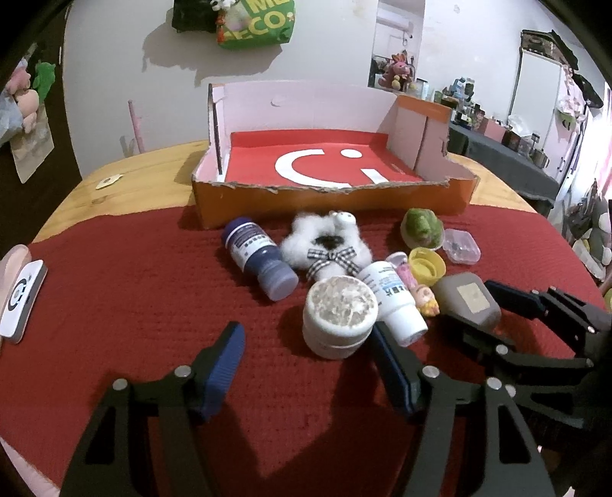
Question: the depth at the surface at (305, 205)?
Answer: approximately 16.9 centimeters

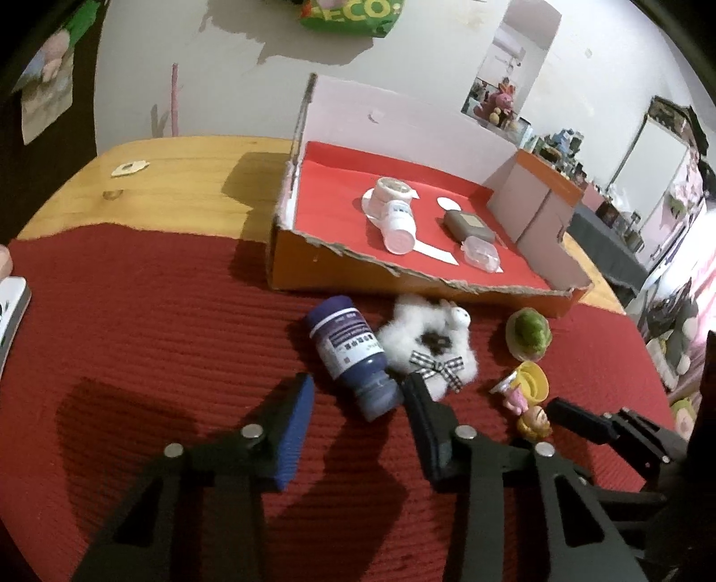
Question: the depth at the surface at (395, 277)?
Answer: approximately 13.4 centimeters

